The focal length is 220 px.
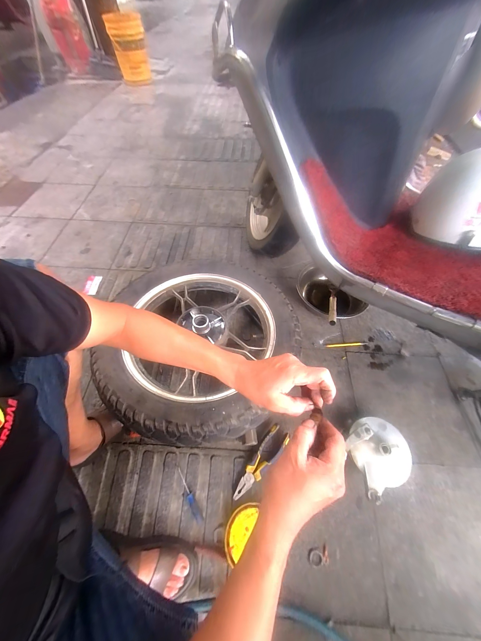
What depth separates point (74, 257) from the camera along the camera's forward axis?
904 mm

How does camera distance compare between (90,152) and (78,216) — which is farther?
(90,152)

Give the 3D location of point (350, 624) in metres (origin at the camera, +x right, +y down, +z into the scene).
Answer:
(0.230, 0.638, 0.452)

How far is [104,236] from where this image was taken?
978mm

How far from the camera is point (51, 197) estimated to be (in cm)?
111.5

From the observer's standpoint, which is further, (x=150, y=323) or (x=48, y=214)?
(x=48, y=214)

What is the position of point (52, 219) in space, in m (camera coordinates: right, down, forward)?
(-0.890, -0.479, 1.020)

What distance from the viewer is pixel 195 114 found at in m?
1.630

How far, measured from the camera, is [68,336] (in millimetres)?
271

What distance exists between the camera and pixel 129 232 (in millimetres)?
1001

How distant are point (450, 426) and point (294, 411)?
24.57 inches

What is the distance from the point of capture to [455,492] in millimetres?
533

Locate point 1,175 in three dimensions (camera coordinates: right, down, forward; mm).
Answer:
(-1297, -787, 1171)

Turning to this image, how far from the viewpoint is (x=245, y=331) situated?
742 mm

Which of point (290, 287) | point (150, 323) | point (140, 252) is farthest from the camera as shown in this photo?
point (140, 252)

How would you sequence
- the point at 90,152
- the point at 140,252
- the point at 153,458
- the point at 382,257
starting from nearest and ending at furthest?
1. the point at 382,257
2. the point at 153,458
3. the point at 140,252
4. the point at 90,152

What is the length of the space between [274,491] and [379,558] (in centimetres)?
51.9

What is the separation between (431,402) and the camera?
2.073 ft

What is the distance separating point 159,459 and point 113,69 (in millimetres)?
2891

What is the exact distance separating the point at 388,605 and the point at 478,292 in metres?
0.687

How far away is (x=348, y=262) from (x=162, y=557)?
0.761 m

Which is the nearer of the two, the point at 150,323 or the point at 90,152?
the point at 150,323

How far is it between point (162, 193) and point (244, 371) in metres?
1.175
